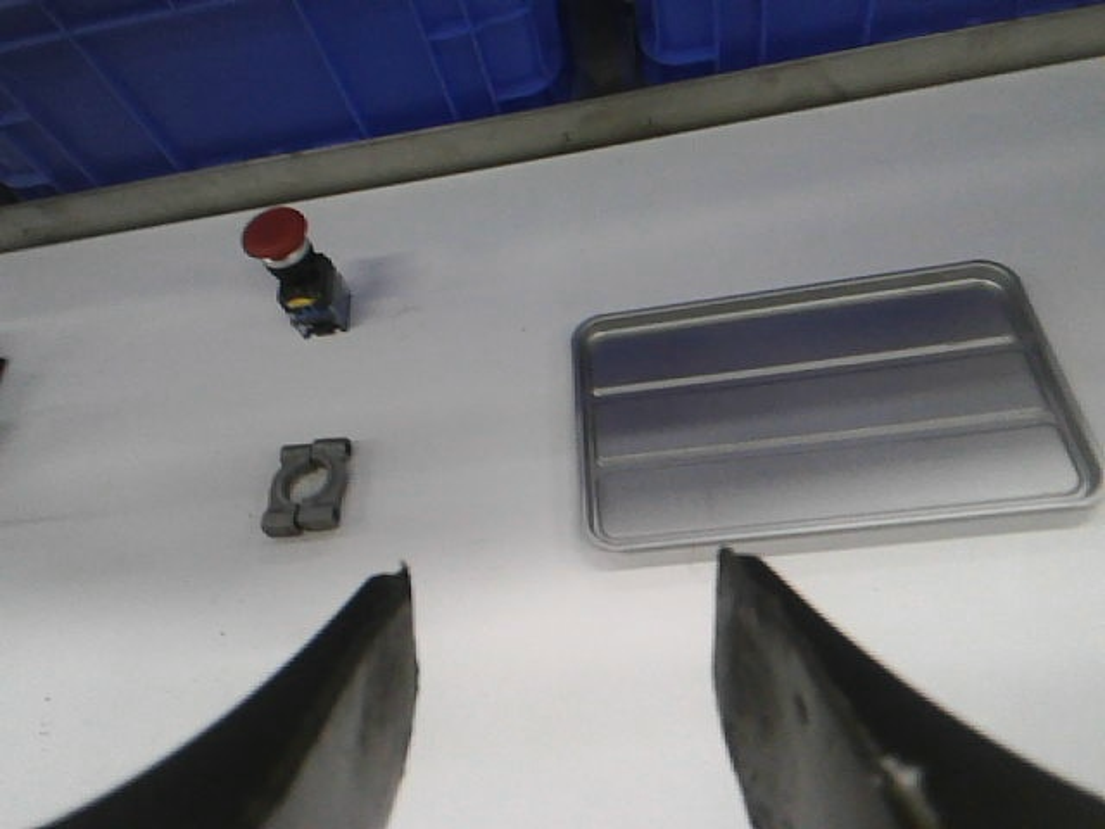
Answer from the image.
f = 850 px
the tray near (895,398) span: 0.231 m
